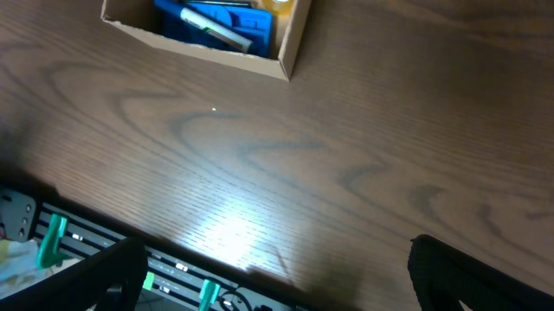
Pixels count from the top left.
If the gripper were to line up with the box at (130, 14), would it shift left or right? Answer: left
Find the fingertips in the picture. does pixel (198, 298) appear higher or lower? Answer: lower
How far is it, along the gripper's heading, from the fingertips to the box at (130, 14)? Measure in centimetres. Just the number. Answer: 27.7
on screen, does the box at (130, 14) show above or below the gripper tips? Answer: above
